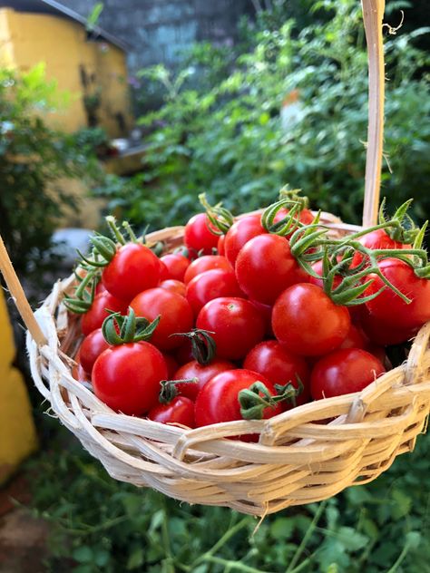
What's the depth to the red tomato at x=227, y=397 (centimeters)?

26.9 cm

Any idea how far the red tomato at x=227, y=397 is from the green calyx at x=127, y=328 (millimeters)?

51 mm

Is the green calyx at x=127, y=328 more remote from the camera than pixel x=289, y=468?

Yes

